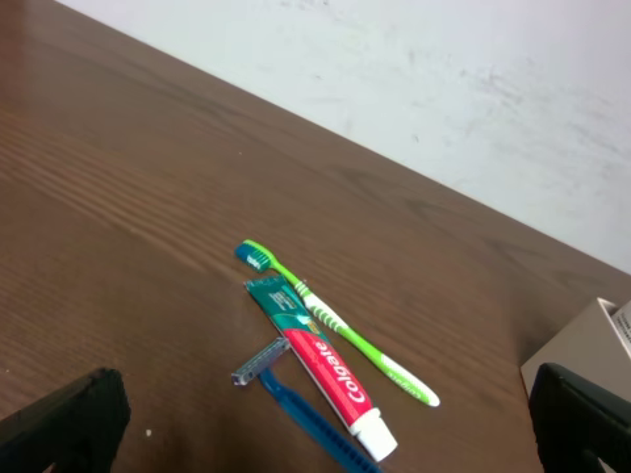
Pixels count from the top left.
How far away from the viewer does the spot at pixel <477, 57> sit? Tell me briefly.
19.8 inches or so.
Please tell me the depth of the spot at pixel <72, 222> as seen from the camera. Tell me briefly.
It's about 11.9 inches away.
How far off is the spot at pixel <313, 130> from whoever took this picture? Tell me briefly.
That's 22.8 inches.
